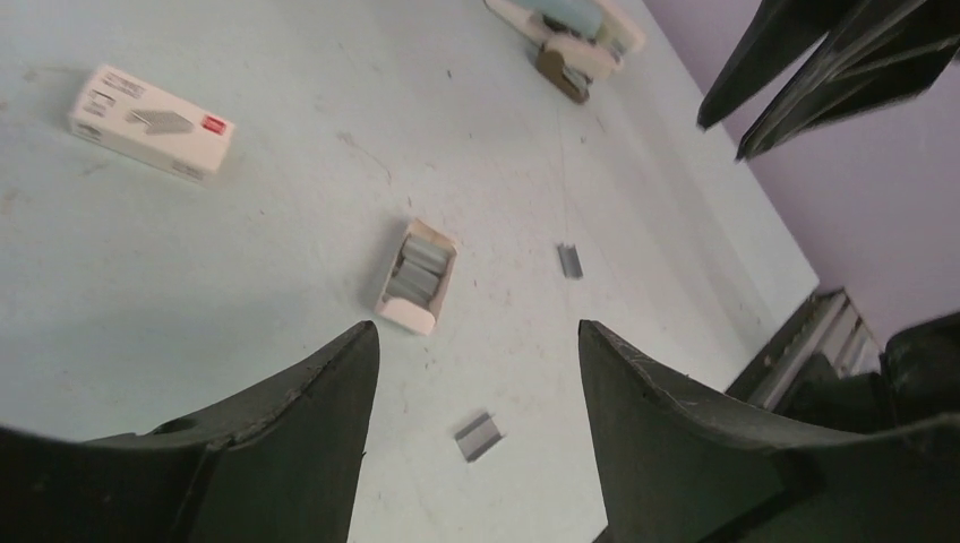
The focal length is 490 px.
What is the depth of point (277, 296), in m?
0.224
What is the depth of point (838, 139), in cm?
64.6
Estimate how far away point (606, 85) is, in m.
0.525
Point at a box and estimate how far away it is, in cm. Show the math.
Position in the image: (131, 118)
Edges: (136, 158), (166, 92)
Size in pixels = √((166 − 136)² + (158 − 92)²) = 72 px
Real size ≈ 3.2 cm
Depth = focal length × real size / size in pixels = 490 × 3.2 / 72 = 21.8 cm
